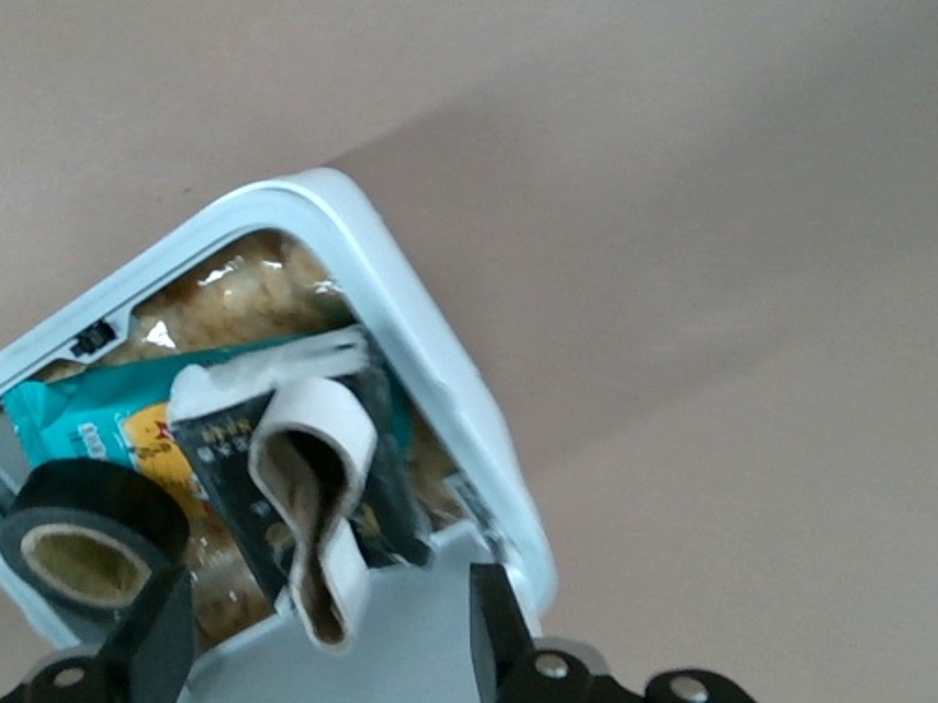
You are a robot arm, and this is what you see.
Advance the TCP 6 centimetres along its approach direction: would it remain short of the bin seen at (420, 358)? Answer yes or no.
No.
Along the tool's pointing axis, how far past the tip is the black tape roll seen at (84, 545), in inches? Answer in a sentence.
In the pointing direction, the distance still to close between the jaws and the black tape roll seen at (84, 545) is 1.9 inches.
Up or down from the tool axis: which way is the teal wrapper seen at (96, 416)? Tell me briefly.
Shift up.
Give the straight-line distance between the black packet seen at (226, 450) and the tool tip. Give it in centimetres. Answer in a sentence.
The black packet seen at (226, 450) sits 4.4 centimetres from the gripper's fingertips.
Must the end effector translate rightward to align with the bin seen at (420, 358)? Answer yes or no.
Yes.
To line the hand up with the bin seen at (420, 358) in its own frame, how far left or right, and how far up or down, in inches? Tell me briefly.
It's 0.9 inches right and 2.0 inches up.
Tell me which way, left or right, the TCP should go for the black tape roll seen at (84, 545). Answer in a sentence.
For alignment with the black tape roll seen at (84, 545), the direction of travel is left.
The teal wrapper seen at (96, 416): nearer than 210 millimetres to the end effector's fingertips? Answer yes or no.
Yes.
